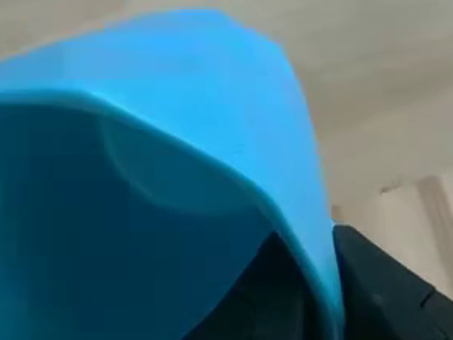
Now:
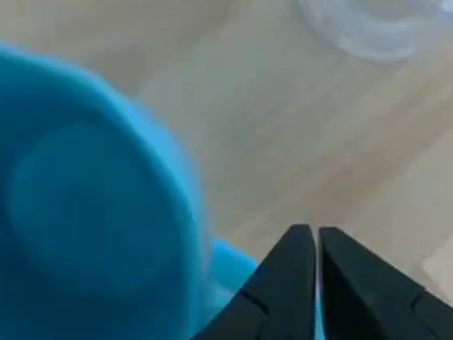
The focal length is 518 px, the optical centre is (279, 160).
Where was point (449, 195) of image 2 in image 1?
out of view
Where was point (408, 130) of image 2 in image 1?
out of view
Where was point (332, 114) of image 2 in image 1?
out of view
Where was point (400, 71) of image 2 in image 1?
out of view
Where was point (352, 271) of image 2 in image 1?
on the gripper
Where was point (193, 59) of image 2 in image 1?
out of view
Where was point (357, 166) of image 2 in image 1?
out of view
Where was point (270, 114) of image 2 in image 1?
out of view
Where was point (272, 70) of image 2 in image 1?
out of view
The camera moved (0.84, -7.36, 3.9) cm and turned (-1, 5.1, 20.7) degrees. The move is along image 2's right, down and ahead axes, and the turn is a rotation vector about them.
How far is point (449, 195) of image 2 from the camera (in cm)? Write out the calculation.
Same point in image 1: out of view, so can't triangulate
Estimated depth ~ 19.8 cm
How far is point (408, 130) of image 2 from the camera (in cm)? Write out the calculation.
Same point in image 1: out of view, so can't triangulate
Estimated depth ~ 19.5 cm
